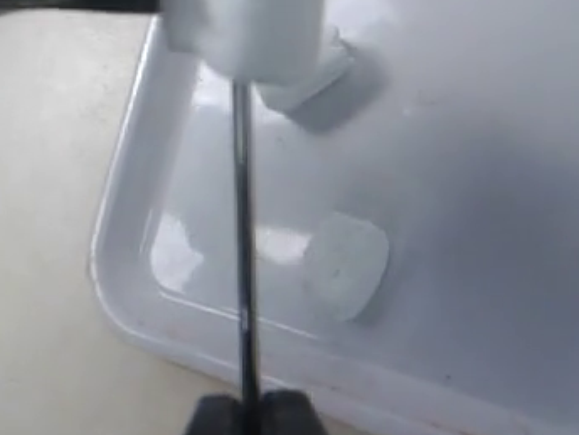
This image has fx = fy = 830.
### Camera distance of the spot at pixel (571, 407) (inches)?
8.4 inches.

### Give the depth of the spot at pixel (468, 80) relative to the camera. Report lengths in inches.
Looks like 9.4 inches.

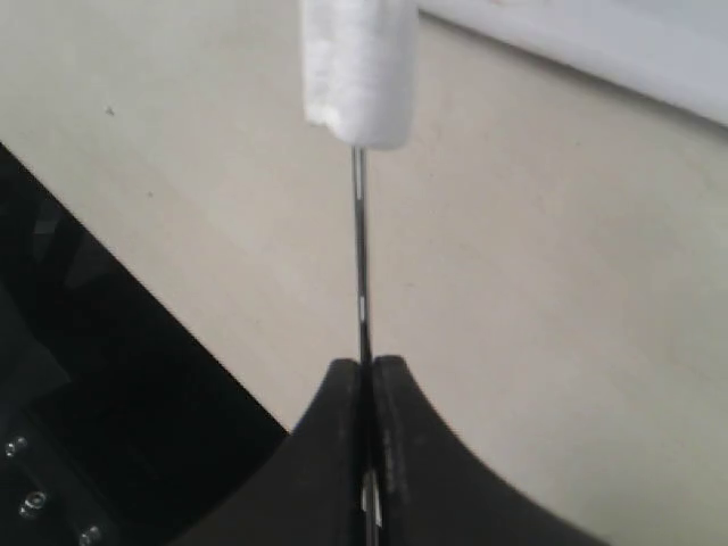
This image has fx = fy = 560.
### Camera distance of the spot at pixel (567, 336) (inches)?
6.6 inches.

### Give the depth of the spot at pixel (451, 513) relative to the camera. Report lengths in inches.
Looks like 2.5 inches.

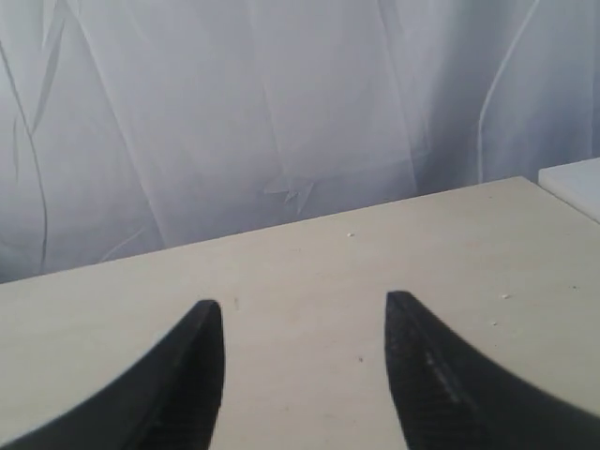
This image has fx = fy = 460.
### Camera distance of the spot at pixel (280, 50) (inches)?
27.9 inches.

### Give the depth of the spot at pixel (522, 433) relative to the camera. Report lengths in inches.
Looks like 2.4 inches.

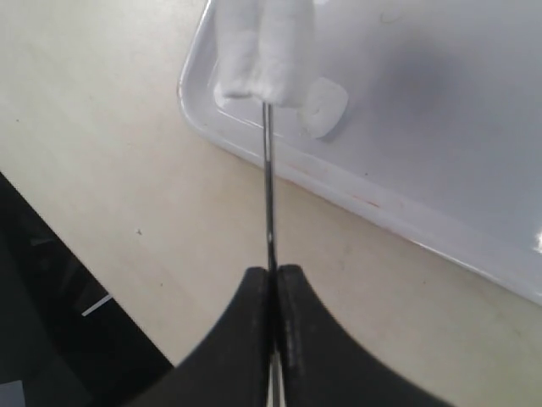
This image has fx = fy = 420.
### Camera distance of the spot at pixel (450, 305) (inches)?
8.0 inches.

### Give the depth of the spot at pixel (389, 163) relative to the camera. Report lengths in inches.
Looks like 8.4 inches.

